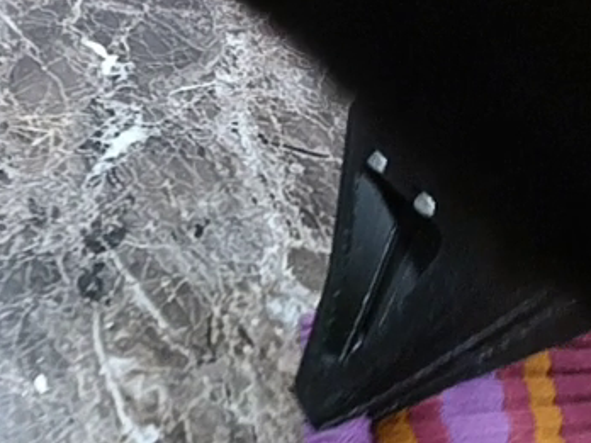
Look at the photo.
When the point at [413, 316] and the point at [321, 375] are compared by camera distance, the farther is the point at [321, 375].
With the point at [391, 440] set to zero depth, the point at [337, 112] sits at 79 mm.
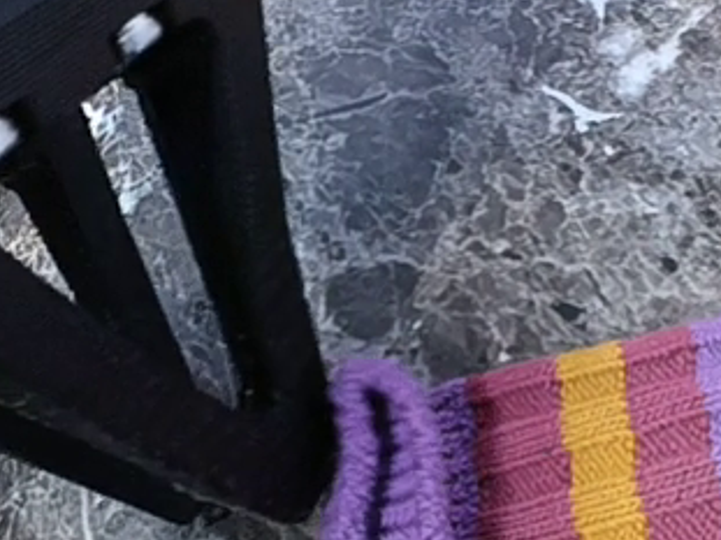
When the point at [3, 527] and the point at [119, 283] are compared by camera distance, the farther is the point at [3, 527].
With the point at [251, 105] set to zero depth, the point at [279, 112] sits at 83 mm.
